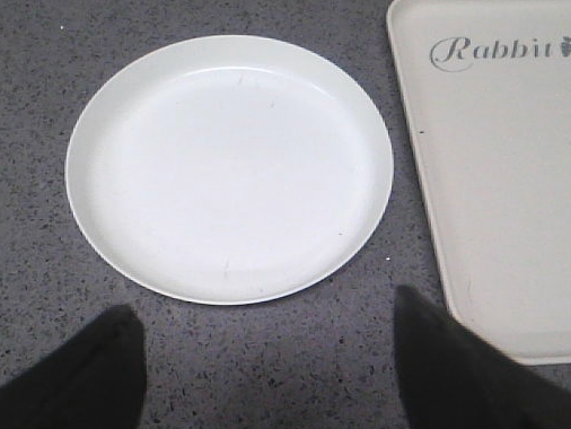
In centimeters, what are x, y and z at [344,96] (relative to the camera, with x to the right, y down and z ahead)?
(3.7, -7.4, 34.6)

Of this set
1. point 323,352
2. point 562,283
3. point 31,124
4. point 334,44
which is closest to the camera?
point 323,352

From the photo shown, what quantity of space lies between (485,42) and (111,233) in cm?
28.0

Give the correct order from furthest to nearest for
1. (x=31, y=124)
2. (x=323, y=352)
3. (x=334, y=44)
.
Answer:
(x=334, y=44), (x=31, y=124), (x=323, y=352)

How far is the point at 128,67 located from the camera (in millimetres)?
346

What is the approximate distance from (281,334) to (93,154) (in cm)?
15.3

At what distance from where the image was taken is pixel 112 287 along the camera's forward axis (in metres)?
0.294

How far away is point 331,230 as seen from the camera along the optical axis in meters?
0.311

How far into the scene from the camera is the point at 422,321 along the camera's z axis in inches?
4.06

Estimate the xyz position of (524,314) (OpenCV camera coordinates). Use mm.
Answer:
(123, 51, 292)

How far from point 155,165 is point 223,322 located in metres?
0.108

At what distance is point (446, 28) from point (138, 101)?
21.9 centimetres

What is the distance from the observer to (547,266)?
30.6cm

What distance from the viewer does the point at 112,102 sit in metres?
0.339

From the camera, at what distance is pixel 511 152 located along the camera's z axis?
341 mm

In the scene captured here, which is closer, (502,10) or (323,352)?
(323,352)

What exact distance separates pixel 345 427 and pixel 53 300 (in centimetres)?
16.2

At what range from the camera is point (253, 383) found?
0.270 m

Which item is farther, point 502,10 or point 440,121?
point 502,10

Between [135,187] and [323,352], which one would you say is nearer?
[323,352]

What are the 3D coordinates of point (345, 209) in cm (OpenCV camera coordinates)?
(3.5, -0.3, 31.8)

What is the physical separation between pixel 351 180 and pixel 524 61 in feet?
0.505

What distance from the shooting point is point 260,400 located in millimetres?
266
